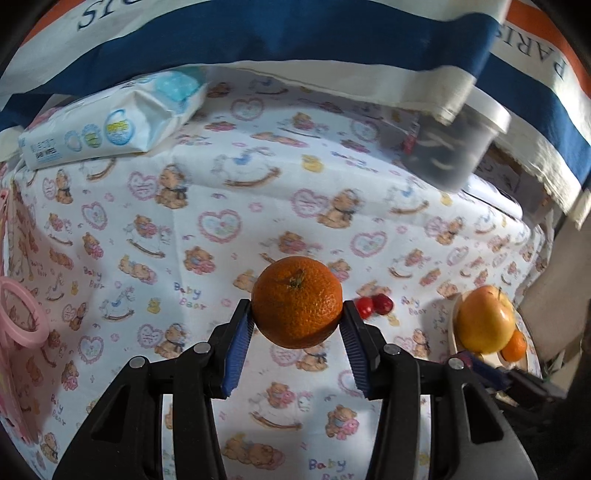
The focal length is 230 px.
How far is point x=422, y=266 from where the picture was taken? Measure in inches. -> 9.0
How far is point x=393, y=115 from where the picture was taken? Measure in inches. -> 10.2
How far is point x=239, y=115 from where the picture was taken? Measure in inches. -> 8.1
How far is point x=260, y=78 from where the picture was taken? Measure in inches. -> 8.5
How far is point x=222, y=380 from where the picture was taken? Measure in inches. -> 2.5
